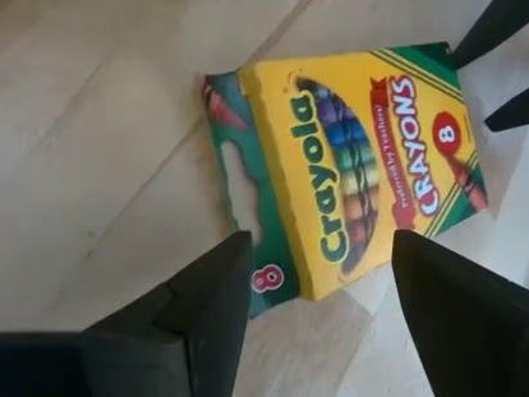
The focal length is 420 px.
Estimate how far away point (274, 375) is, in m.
0.12
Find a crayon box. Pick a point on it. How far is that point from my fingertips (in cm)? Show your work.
Where the fingertips would meet: pixel (328, 248), depth: about 11.0 cm
Crayon box: pixel (345, 128), depth: about 13.0 cm
Ahead = object depth - fingertip depth = 13.0 - 11.0 = 2.0 cm
Right of the fingertips: about 0.7 cm
Down from the fingertips: about -3.4 cm
Total distance = sqrt(ahead^2 + right^2 + down^2) = sqrt(2.0^2 + 0.7^2 + (-3.4)^2) = 4.0 cm
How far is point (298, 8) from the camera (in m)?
0.14
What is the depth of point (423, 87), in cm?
15.5
